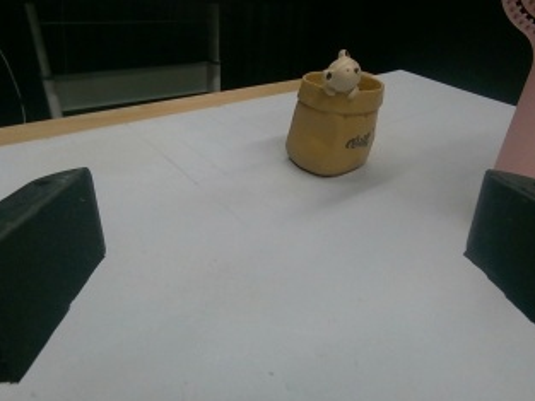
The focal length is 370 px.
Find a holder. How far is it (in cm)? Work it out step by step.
Position in the image: (334, 128)
Edges: (294, 113), (372, 131)
Size in the image = √((372 - 294)² + (131 - 113)²) = 80 px
Real size ≈ 7.2 cm
Distance = focal length · real size / size in the image = 370 · 7.2 / 80 = 33.3 cm
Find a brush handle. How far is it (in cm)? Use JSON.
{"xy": [534, 120], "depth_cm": 24.5}
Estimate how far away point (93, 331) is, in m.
0.19
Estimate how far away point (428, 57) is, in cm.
88.7
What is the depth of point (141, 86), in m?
1.74
